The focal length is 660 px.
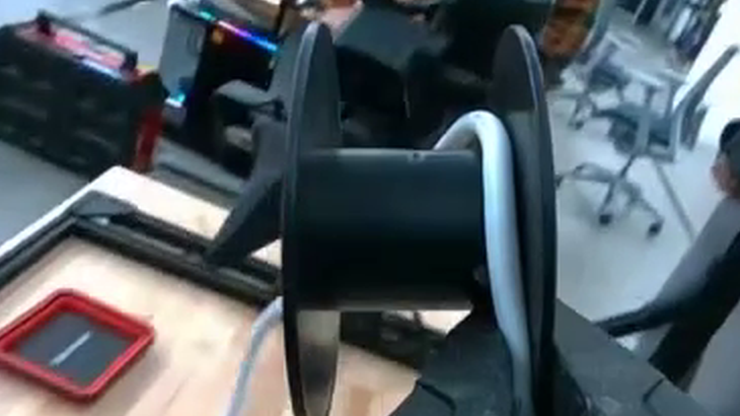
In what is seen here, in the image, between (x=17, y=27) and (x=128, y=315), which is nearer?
(x=128, y=315)

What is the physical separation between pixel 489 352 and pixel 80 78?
2443 mm

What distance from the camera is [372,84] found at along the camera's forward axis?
31.2 centimetres

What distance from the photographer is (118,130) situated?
91.65 inches

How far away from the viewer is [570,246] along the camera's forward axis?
326.9 cm

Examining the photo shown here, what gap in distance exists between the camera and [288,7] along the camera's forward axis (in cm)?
230.5

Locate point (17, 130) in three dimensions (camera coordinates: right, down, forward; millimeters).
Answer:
(-1233, -271, 2472)

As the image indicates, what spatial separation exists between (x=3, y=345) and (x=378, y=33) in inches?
21.49

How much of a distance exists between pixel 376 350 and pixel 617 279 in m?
2.583

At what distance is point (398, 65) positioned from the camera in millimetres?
299

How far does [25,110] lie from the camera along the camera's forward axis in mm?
2420

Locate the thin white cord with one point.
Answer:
[489,189]

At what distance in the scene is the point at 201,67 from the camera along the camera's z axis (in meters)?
2.707

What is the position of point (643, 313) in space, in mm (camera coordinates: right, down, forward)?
(337, 130, 771)

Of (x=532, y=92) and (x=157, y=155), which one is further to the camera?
(x=157, y=155)

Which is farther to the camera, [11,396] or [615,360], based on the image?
[11,396]

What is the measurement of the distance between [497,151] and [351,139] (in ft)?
0.754

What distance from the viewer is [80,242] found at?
846mm
